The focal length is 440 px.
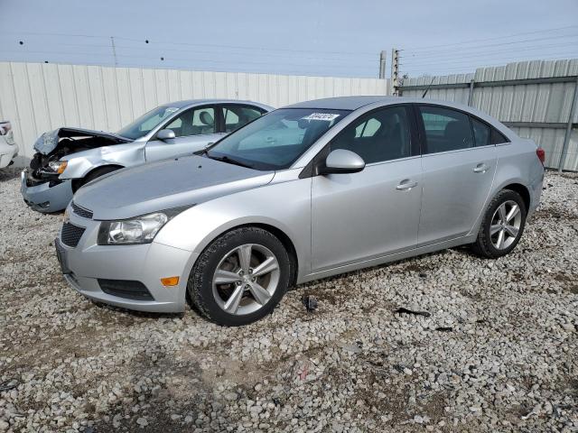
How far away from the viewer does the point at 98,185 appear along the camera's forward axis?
140 inches

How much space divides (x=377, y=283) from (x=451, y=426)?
70.6 inches

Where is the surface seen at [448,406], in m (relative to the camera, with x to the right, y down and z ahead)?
(0.88, 1.04, 2.44)

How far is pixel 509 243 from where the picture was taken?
4.64m

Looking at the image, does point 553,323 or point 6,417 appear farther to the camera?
point 553,323

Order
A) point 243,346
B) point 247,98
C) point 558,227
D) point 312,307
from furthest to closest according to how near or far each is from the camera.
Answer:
point 247,98, point 558,227, point 312,307, point 243,346

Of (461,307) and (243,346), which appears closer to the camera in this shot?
(243,346)

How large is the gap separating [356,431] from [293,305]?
143 centimetres

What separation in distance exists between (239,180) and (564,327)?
8.62 ft

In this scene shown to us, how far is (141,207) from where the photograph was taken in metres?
2.90

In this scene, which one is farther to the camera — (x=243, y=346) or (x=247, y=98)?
(x=247, y=98)

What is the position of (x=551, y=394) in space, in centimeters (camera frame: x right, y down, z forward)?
(150, 102, 254)

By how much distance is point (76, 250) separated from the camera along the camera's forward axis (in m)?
3.04

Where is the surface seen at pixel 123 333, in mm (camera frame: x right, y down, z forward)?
(-1176, 830, 3148)

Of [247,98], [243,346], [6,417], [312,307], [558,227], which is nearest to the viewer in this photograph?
[6,417]

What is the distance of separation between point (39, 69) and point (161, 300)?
9395 millimetres

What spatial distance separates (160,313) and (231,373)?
905 mm

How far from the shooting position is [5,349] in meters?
2.96

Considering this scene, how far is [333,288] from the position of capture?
3.92 meters

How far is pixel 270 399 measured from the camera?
2.50 meters

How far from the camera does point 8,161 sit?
8594mm

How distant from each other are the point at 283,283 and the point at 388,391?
108 cm

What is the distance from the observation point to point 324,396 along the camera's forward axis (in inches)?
99.0
